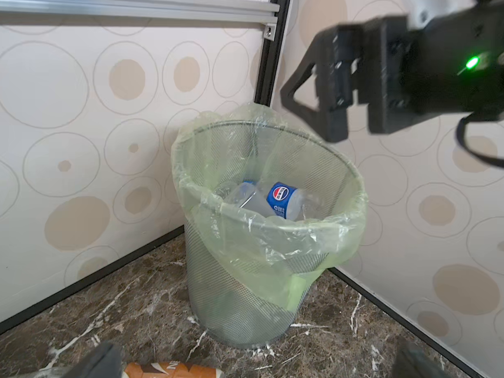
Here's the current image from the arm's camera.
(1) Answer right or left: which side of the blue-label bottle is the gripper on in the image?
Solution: left
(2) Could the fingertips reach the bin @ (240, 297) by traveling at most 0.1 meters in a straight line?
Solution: no
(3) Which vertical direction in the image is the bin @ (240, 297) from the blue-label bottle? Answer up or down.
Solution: down
